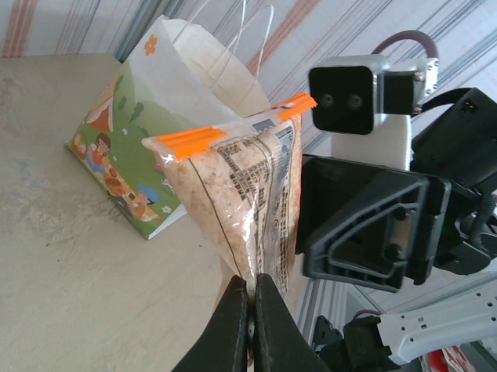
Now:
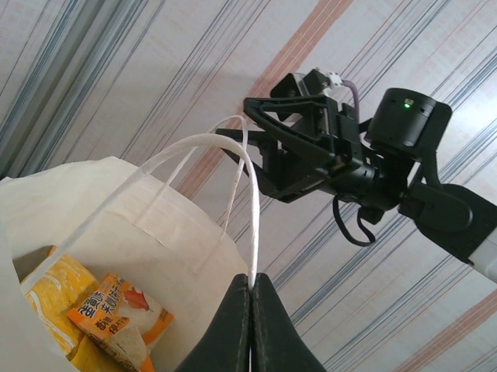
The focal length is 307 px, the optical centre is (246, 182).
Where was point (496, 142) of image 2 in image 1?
[489, 54]
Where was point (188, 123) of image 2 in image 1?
[250, 25]
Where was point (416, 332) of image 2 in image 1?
hidden
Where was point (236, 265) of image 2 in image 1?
[259, 96]
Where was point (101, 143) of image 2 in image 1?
hidden
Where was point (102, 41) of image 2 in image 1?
out of view
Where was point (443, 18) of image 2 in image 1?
out of view
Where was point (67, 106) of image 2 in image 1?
[171, 9]
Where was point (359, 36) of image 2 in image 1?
out of view
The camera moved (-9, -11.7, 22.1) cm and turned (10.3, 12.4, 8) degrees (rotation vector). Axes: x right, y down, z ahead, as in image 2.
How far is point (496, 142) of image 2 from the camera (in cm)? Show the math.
Match in image 1: (489, 54)
Lens distortion: small
Corrected for the turn = (489, 54) rotated by (-10.3, -12.4, -8) degrees = (373, 104)
Disparity in x = 373 - 496 = -123 px
Pixels from centre = 373 - 246 = 127 px
Depth = (focal length * move right - pixels from centre * move ahead) / disparity = (307 * (-9) - 127 * 22.1) / (-123) = (-2763 - 2806.7) / (-123) = -5569.7 / (-123) = 45.3 cm
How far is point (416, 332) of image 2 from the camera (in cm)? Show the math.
Match in image 1: hidden, so can't triangulate
Estimated depth: about 54.4 cm
